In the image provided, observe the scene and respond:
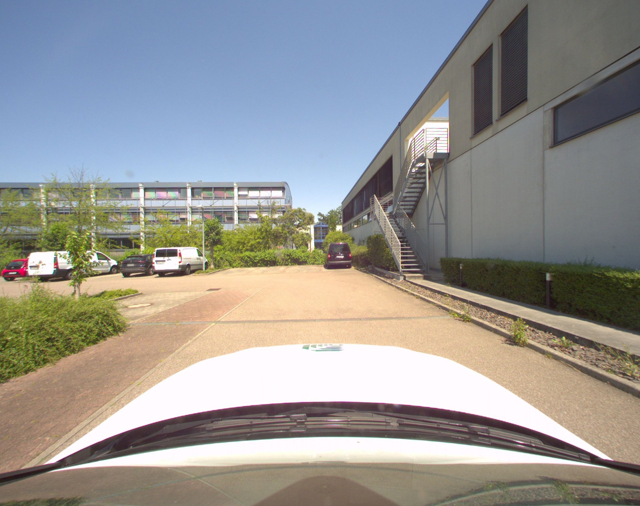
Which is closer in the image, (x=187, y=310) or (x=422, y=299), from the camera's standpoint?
(x=187, y=310)

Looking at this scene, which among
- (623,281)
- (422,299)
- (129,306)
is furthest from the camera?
(422,299)

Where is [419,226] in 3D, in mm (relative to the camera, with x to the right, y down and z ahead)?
(5478, -1449, 13815)

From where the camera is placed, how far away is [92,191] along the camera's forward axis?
90.5 ft

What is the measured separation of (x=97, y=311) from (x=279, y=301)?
4.08m

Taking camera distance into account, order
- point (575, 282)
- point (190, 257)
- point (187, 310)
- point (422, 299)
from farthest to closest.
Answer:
point (190, 257) > point (422, 299) > point (187, 310) > point (575, 282)

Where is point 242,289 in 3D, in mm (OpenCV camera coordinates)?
(-3266, 1512, 10530)

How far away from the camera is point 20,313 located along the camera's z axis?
402 cm

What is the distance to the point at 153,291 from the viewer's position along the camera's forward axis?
10.9 m

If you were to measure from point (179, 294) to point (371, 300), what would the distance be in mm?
7656

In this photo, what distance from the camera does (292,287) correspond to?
10298 mm

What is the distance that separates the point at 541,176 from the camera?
21.3 ft

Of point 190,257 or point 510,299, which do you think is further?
point 190,257

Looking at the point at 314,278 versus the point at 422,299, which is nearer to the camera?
the point at 422,299

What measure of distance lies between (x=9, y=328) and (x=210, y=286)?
27.4 ft

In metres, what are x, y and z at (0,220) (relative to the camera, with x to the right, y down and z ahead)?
(-35.15, -3.56, 27.52)

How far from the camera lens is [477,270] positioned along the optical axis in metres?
7.31

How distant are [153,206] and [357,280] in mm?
31869

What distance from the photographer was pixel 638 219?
464 cm

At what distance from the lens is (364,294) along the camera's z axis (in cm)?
848

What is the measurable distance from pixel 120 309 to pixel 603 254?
973 cm

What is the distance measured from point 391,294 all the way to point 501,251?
366cm

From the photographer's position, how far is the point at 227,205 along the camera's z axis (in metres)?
32.7
